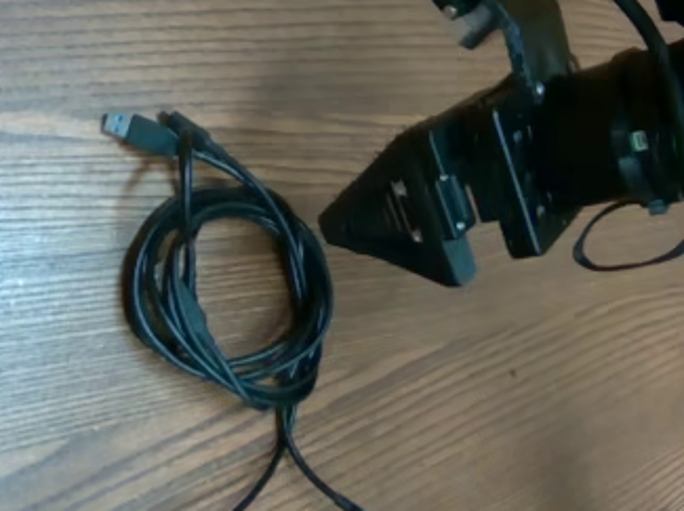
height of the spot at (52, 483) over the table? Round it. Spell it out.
Zero inches

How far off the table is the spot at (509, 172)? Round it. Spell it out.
Seven inches

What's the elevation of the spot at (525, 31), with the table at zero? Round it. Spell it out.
Seven inches

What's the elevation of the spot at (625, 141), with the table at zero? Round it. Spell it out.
Eight inches

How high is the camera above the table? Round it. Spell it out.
Fourteen inches

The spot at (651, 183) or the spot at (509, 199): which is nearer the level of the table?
The spot at (509, 199)

